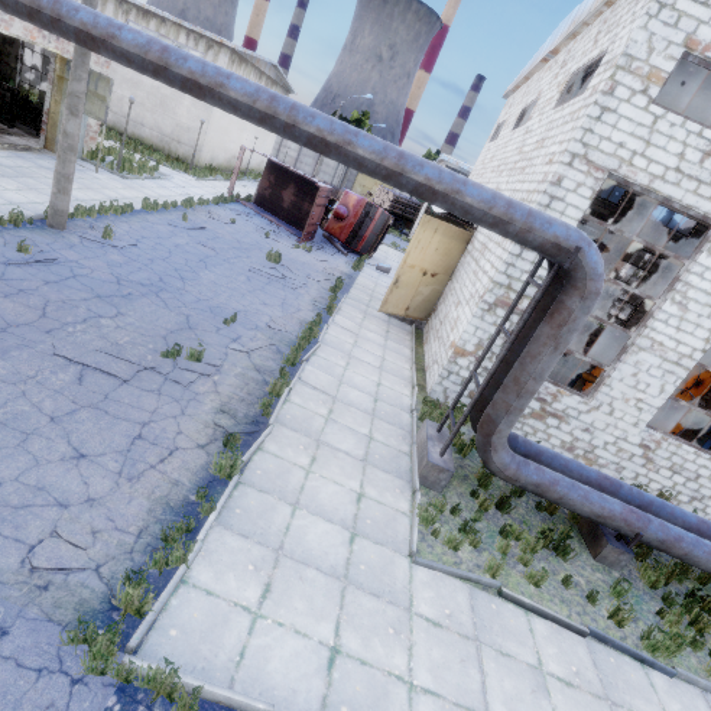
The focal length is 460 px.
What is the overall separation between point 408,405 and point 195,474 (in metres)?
6.71

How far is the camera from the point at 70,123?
1191 centimetres

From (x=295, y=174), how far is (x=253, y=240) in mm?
8049

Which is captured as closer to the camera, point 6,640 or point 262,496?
point 6,640

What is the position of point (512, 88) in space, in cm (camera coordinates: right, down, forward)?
(797, -1368, 2459)

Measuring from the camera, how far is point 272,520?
6.76 m

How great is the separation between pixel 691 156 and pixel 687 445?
751cm

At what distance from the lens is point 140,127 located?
32.0 m

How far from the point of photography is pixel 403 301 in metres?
18.1

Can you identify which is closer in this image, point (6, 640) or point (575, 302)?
point (6, 640)

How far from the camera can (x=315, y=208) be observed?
24548 millimetres

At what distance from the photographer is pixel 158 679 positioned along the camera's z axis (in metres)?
4.21

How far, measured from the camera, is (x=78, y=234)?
1330cm

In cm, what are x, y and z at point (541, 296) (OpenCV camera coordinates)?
(313, -99, 808)

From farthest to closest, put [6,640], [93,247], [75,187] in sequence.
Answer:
[75,187] > [93,247] > [6,640]

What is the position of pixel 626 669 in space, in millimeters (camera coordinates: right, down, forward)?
(4113, 4804, 7207)

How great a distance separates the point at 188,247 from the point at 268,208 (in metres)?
13.3

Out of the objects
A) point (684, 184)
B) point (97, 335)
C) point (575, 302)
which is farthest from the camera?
point (684, 184)

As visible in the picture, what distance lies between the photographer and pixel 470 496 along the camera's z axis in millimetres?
9686

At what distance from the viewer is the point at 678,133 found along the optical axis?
10.7 m

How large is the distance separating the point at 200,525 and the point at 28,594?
206 centimetres

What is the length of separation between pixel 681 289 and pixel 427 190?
8.13m
